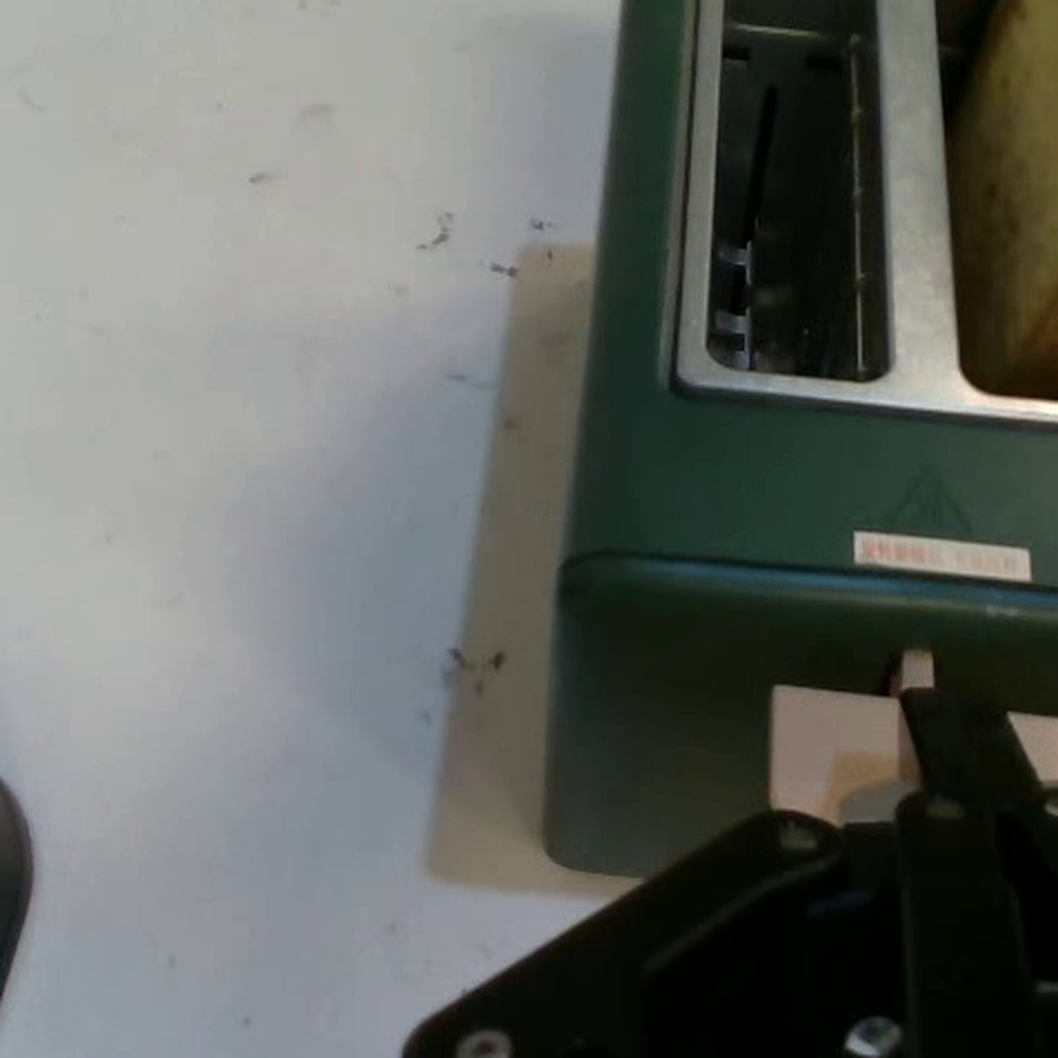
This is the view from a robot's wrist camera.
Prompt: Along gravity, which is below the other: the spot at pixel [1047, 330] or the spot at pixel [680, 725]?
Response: The spot at pixel [680, 725].

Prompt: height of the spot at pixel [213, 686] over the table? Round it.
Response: Roughly 0 cm.

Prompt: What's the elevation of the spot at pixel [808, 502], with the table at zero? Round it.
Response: Roughly 16 cm.

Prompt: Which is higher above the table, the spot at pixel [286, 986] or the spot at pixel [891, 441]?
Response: The spot at pixel [891, 441].

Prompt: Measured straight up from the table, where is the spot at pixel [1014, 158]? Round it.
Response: Roughly 15 cm.

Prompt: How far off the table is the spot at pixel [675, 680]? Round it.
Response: Roughly 13 cm.

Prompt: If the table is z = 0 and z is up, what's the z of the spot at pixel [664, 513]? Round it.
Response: Roughly 16 cm.

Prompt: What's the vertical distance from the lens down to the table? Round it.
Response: Roughly 35 cm.

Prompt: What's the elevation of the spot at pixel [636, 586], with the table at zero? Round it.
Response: Roughly 15 cm.

